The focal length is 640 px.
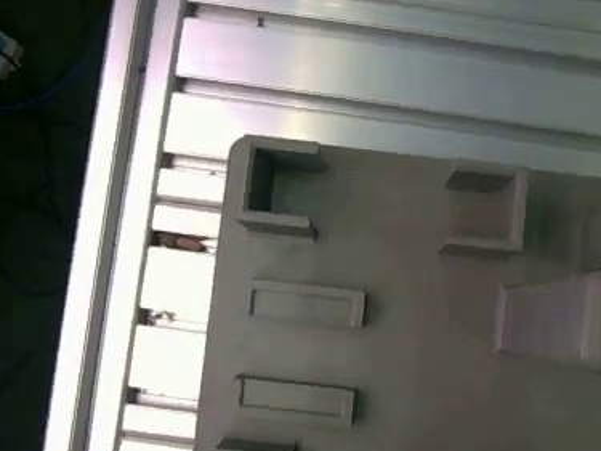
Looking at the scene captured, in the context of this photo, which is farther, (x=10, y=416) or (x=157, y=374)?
(x=10, y=416)

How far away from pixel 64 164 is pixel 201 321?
96.3 cm

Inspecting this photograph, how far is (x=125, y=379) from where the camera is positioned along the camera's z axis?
324mm

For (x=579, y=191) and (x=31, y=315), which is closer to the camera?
(x=579, y=191)

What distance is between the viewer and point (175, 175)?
33.3cm

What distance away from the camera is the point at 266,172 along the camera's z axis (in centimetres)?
30.9

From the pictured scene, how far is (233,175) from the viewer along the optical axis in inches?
12.72

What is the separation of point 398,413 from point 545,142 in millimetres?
157

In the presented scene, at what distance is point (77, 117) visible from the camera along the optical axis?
1.209 m

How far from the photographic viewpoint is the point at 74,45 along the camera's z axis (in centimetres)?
122.7

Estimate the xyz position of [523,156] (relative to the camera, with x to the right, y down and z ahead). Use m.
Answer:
(0.114, -0.035, 0.319)

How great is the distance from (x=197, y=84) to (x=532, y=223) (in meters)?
0.185

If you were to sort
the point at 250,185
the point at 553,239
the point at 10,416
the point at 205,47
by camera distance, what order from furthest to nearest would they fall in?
the point at 10,416 → the point at 205,47 → the point at 553,239 → the point at 250,185

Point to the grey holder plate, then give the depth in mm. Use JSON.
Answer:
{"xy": [404, 366], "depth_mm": 304}

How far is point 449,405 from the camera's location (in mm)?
300

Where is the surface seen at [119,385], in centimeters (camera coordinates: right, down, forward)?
(-9.0, 8.0, 32.2)

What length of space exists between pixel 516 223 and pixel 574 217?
0.055 meters

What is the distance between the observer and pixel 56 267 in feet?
3.865
